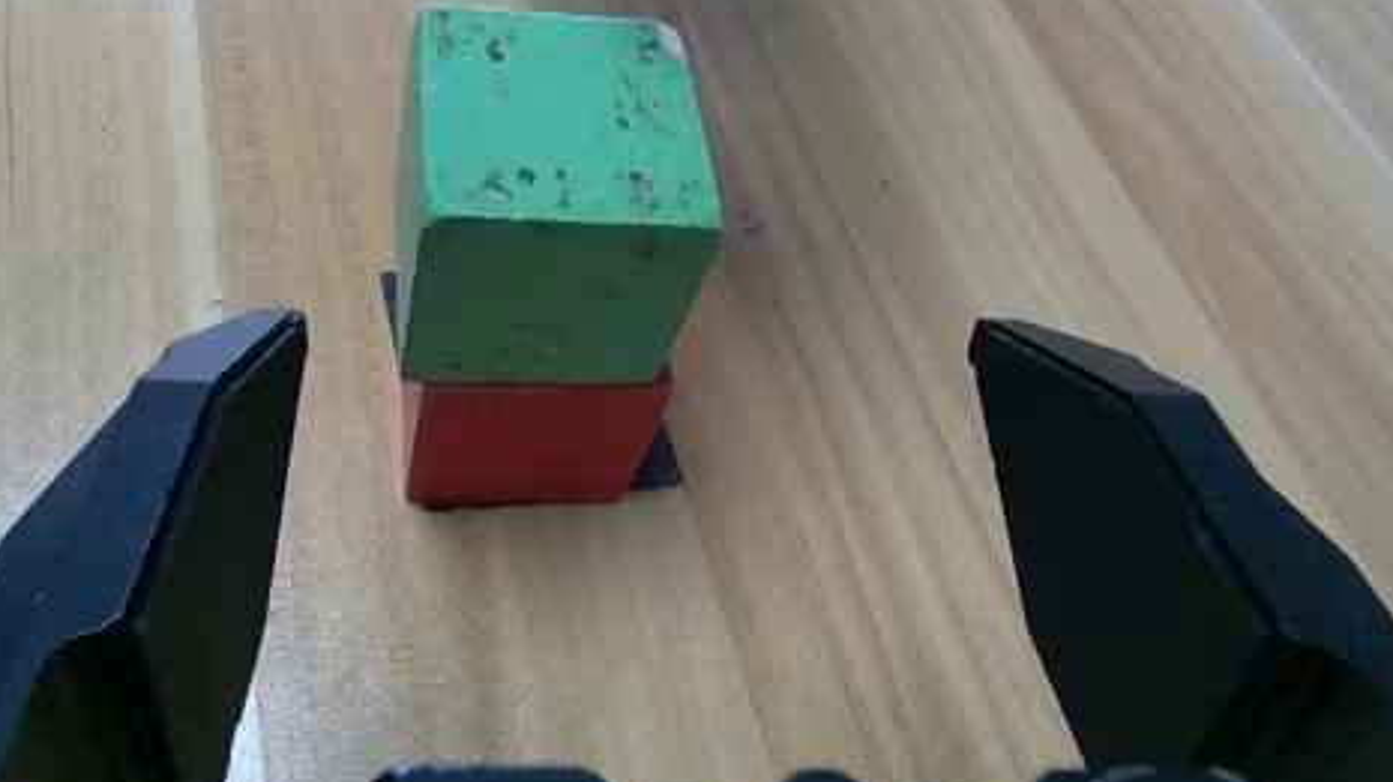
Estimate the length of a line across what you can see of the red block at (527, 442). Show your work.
Actual size ≈ 4.1 cm
Opposite edges: (407, 448), (655, 436)
Size in the image = √((655 - 407)² + (448 - 436)²) = 248 px
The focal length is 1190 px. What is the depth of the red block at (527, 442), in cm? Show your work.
Distance = focal length · actual size / size in the image = 1190 · 4.1 / 248 = 19.7 cm
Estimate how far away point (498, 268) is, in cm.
15.8
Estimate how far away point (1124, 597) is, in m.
0.099
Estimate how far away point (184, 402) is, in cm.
9.8
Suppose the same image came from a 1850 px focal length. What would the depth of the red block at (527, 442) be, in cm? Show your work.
Distance = focal length · actual size / size in the image = 1850 · 4.1 / 248 = 30.6 cm
